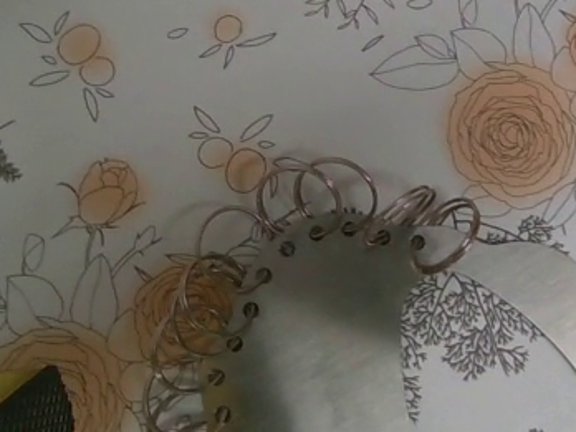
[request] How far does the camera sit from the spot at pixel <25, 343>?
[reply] The estimated depth of the spot at pixel <25, 343> from the camera is 18.7 centimetres.
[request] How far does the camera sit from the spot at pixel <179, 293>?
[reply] The estimated depth of the spot at pixel <179, 293> from the camera is 18.4 centimetres.
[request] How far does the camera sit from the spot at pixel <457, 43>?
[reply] The estimated depth of the spot at pixel <457, 43> from the camera is 18.4 centimetres.
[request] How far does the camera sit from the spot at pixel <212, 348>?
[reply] The estimated depth of the spot at pixel <212, 348> from the camera is 18.0 centimetres.
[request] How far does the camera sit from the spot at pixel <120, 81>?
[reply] The estimated depth of the spot at pixel <120, 81> from the camera is 19.0 centimetres.
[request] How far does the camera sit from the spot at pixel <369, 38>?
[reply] The estimated depth of the spot at pixel <369, 38> from the camera is 18.6 centimetres.
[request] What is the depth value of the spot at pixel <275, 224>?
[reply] From the viewpoint of this photo, the spot at pixel <275, 224> is 18.3 centimetres away.
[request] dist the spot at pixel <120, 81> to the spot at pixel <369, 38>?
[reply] The spot at pixel <120, 81> and the spot at pixel <369, 38> are 7.3 centimetres apart.
